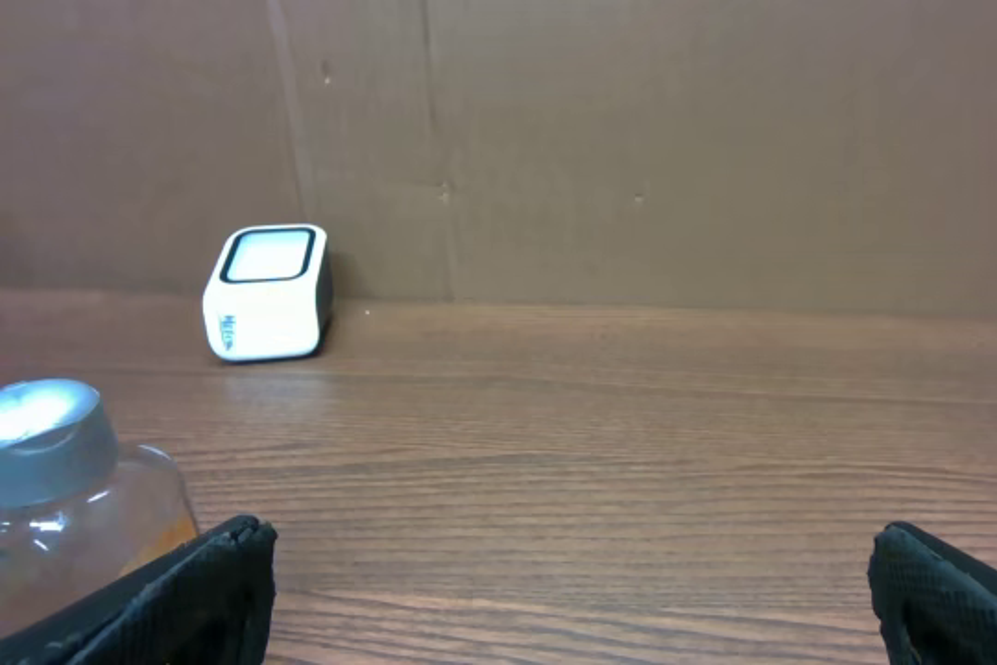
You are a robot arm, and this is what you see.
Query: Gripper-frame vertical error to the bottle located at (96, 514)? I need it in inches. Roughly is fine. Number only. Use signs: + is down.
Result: 2
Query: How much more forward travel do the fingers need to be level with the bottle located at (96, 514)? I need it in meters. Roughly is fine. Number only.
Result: 0.06
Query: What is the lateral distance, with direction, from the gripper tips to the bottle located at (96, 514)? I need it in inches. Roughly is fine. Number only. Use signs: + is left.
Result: 6
